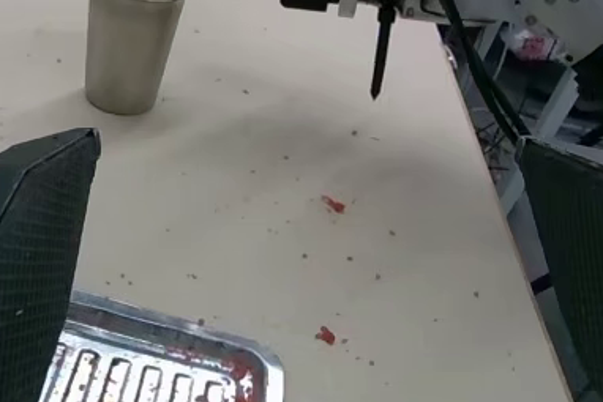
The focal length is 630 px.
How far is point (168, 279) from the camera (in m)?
0.277
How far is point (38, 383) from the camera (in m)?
0.077
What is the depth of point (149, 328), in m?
0.246
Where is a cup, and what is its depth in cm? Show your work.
Position in the image: (131, 27)
Edge pixels: (86, 36), (173, 39)
Apparent size = √((173 - 86)² + (39 - 36)²) = 87 px
True size ≈ 5.2 cm
Distance from the camera = focal length × true size / apparent size = 630 × 5.2 / 87 = 37.7 cm
